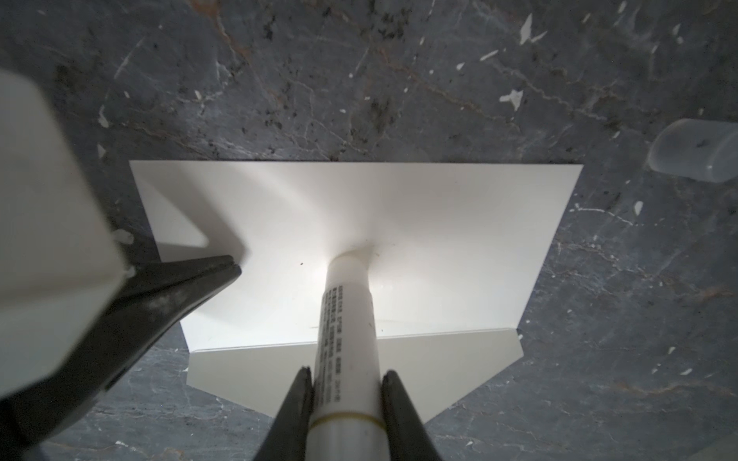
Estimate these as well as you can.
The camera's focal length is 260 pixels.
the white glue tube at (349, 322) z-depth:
10 centimetres.
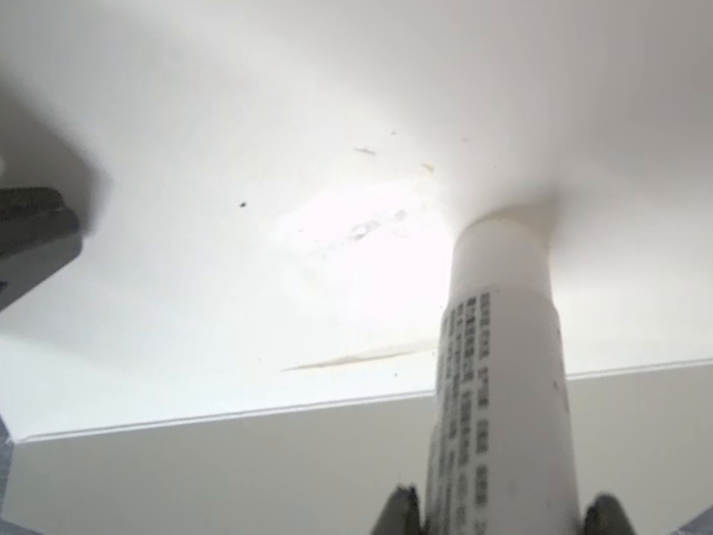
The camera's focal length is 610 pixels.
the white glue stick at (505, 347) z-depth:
11 centimetres.
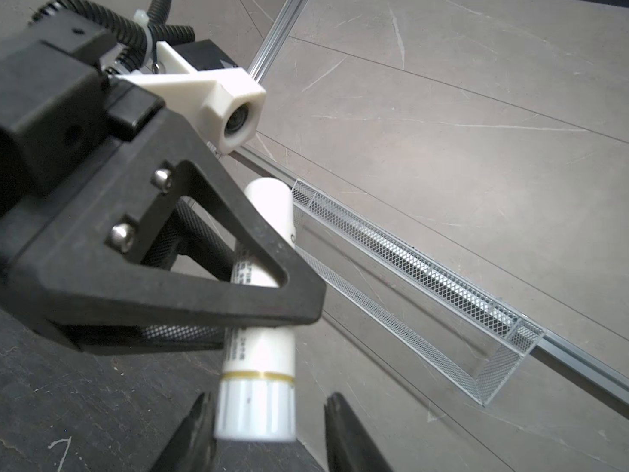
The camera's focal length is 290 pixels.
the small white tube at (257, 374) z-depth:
9 centimetres.
